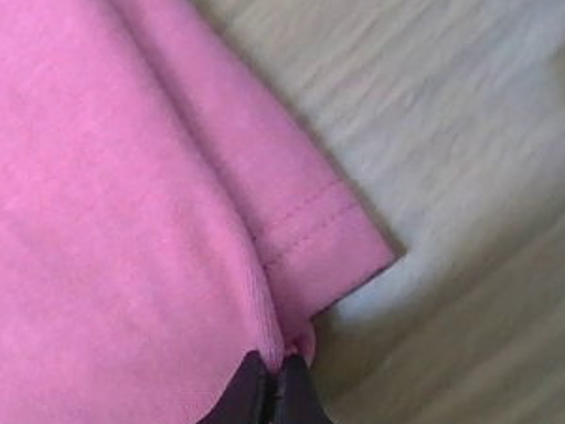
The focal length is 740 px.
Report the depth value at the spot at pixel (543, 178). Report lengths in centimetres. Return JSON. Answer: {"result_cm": 13.7}
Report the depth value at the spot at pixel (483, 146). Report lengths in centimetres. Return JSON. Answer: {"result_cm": 14.1}
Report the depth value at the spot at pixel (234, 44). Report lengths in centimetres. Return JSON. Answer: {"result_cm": 15.6}
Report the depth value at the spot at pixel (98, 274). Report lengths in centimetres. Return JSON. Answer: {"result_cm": 16.1}
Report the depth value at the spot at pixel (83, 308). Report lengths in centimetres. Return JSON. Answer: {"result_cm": 16.3}
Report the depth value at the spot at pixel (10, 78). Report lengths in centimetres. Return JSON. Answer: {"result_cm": 16.4}
